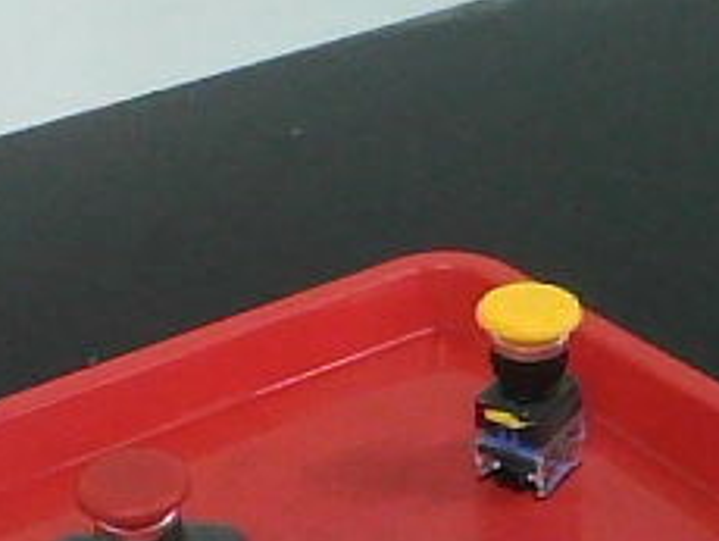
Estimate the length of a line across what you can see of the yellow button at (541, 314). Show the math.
Actual size ≈ 3.8 cm
Edges: (476, 314), (579, 314)
Size in pixels = 579 - 476 = 103 px
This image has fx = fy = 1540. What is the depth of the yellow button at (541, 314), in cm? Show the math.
Distance = focal length × actual size / size in pixels = 1540 × 3.8 / 103 = 56.8 cm
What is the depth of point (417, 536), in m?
0.592
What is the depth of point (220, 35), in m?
1.071
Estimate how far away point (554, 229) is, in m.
0.812
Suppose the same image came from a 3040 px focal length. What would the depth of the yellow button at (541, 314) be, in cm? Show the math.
Distance = focal length × actual size / size in pixels = 3040 × 3.8 / 103 = 112.2 cm
